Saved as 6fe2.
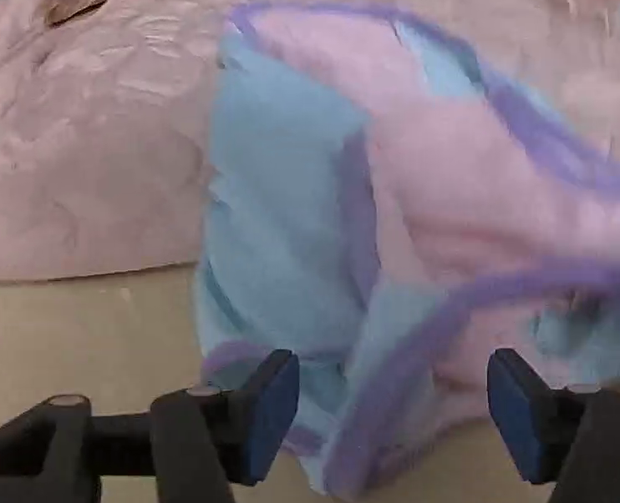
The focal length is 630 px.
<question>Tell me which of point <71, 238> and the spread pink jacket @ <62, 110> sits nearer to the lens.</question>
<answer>Point <71, 238></answer>
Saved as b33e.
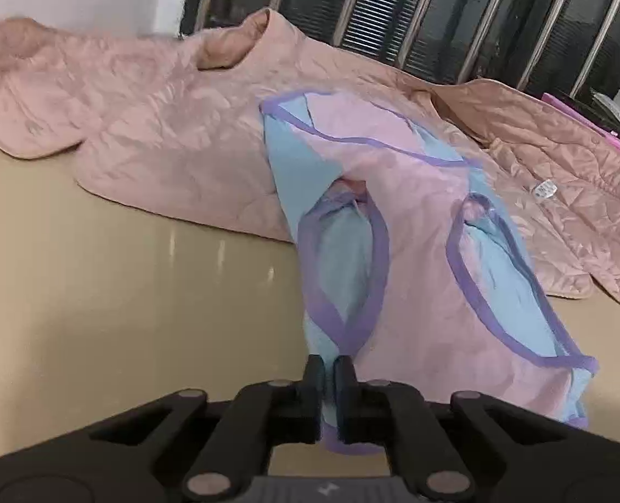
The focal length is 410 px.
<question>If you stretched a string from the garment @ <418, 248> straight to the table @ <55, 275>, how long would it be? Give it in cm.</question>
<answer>26.6 centimetres</answer>
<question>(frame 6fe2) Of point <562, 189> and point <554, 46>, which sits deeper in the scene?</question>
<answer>Point <554, 46></answer>
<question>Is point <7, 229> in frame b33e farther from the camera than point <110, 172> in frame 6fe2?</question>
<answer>Nope</answer>
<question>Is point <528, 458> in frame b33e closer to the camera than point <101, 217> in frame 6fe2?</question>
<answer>Yep</answer>
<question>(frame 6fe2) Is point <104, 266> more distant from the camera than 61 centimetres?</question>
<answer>Nope</answer>
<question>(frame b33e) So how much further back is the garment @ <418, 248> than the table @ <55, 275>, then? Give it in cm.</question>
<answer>11.2 centimetres</answer>
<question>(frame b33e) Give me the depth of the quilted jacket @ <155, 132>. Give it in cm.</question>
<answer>34.7 centimetres</answer>
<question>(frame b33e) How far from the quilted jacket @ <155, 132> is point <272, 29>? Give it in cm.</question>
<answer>39.5 centimetres</answer>
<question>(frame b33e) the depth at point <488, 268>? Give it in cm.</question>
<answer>32.5 centimetres</answer>
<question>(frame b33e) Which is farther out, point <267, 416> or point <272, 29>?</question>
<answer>Point <272, 29></answer>
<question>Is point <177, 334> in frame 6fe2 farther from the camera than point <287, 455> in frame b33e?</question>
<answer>Yep</answer>
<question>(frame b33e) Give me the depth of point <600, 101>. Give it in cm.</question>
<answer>67.7 centimetres</answer>
